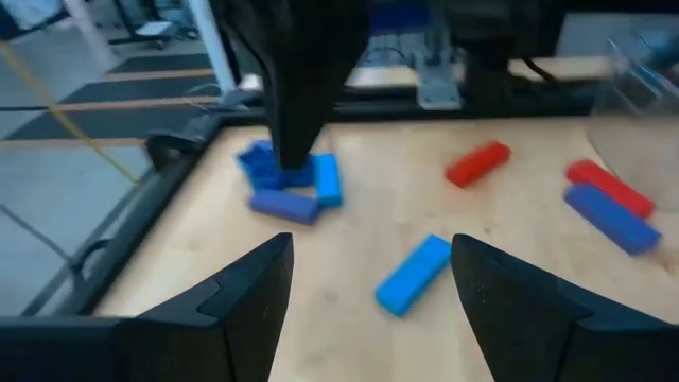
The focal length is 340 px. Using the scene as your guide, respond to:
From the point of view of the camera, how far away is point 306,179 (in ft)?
1.25

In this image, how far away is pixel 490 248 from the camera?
0.301 ft

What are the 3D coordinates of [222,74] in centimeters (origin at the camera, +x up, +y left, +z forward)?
(79.9, 80.2, 228.7)

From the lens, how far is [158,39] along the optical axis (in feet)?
11.41

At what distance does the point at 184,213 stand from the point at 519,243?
33.6cm

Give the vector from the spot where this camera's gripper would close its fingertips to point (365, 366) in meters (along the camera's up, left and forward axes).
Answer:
(-0.100, -0.006, 0.126)

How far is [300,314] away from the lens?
10.67 inches

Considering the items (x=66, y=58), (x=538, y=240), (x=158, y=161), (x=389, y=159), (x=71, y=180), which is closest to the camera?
(x=538, y=240)

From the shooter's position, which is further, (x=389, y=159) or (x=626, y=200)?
(x=389, y=159)

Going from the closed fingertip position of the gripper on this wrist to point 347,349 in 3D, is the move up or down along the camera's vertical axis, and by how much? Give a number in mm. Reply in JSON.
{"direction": "down", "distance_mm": 92}

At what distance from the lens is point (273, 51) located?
0.13m

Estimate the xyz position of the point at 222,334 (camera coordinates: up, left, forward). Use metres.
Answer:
(-0.024, 0.020, 0.058)

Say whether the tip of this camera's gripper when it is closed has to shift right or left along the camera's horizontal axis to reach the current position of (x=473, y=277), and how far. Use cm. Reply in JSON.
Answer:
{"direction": "right", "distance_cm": 2.5}

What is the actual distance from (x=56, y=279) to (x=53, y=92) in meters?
2.33

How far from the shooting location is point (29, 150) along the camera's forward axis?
225.8 cm

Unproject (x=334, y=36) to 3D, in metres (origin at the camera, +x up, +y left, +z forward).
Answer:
(0.064, 0.003, 0.140)

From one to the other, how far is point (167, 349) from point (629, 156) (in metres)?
0.42

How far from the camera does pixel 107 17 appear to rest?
4058 millimetres

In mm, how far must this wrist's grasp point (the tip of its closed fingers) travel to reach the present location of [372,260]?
197

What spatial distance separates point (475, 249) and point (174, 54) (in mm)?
3862

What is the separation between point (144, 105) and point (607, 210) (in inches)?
114.04

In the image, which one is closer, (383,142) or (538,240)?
(538,240)

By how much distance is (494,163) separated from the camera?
370 millimetres

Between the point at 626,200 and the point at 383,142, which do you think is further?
the point at 383,142

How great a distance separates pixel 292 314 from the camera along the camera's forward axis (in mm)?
272

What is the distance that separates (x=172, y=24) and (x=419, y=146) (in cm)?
403.5

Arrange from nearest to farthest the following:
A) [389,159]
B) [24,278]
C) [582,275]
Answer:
[582,275] < [389,159] < [24,278]
